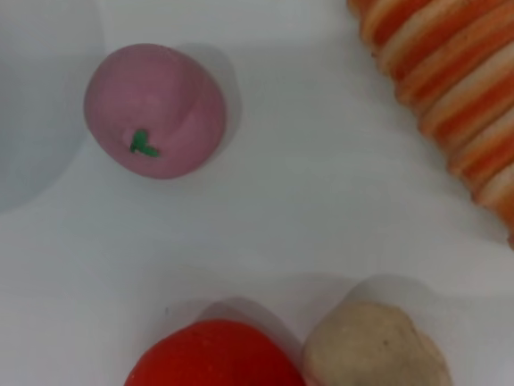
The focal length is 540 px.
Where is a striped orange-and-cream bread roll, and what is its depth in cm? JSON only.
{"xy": [443, 56], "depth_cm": 19.9}
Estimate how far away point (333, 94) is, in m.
0.252
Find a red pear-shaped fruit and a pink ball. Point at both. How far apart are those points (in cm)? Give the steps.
Red pear-shaped fruit: at (215, 362), depth ~ 21.3 cm
Pink ball: at (155, 112), depth ~ 23.3 cm
Offset across the image ~ 10.4 cm
Depth offset = 23.3 - 21.3 = 2.0 cm
Total distance = sqrt(offset across the image**2 + depth offset**2) = sqrt(10.4**2 + 2.0**2) = 10.6 cm
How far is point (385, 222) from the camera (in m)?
0.236
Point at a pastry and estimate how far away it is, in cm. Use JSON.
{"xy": [377, 348], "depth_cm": 19.5}
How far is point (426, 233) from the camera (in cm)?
22.9
